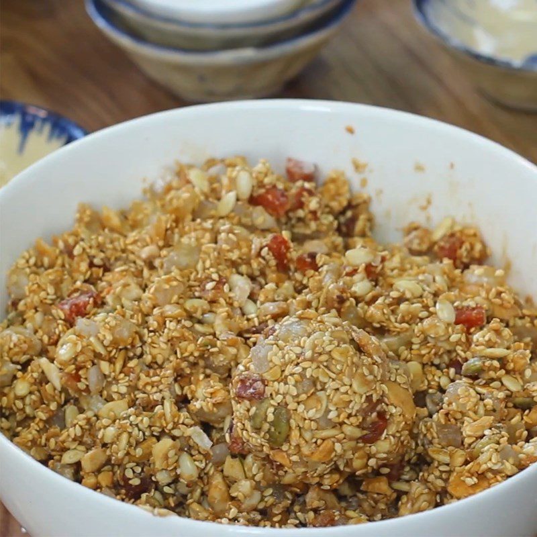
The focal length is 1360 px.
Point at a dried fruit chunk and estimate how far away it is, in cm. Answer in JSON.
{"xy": [79, 305], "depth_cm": 45.2}
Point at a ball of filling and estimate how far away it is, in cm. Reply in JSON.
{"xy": [321, 401], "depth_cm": 39.7}
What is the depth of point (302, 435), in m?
0.397
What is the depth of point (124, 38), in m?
0.591
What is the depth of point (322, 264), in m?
0.464
